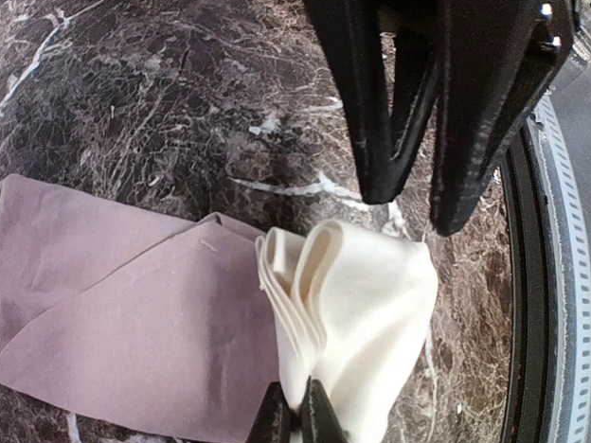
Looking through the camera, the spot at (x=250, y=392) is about 11.8 cm away.
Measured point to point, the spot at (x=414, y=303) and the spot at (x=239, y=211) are 8.5 cm apart.
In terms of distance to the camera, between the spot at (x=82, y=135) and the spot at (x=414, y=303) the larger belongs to the spot at (x=82, y=135).
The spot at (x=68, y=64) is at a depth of 14.7 cm.
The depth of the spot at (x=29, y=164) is 12.4 cm.
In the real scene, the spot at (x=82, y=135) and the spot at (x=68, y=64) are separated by 5.9 cm, point to point.
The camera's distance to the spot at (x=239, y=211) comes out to 14.6 cm.
